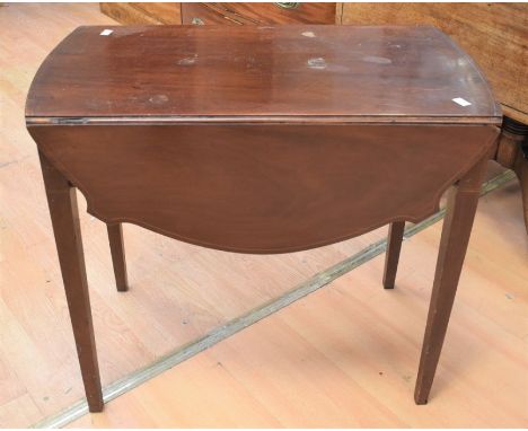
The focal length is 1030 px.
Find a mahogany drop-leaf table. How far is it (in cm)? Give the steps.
Location: (260, 144)
Endpoints: (36, 141), (493, 144)
Span in the image = sqrt((493 - 36)^2 + (144 - 141)^2) = 457 px
Actual span ≈ 78.0 cm
Distance = focal length * actual span / span in the image = 1030 * 78.0 / 457 = 175.8 cm
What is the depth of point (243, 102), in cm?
173.0
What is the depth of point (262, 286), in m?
2.42
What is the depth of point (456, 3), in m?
2.45
